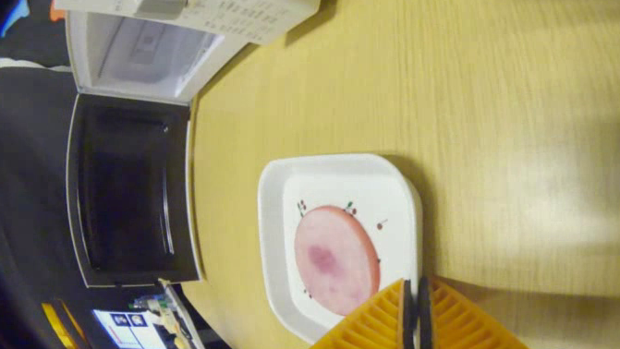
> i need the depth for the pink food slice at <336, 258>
Estimated at 179 millimetres.
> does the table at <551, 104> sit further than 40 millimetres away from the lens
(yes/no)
Yes
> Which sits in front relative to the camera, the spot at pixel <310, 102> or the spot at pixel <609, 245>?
The spot at pixel <609, 245> is nearer the lens.
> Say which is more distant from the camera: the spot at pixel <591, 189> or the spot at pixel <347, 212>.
Farther: the spot at pixel <347, 212>
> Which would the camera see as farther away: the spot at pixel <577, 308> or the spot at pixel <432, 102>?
The spot at pixel <432, 102> is more distant.
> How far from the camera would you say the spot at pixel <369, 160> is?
It's 148 millimetres away.
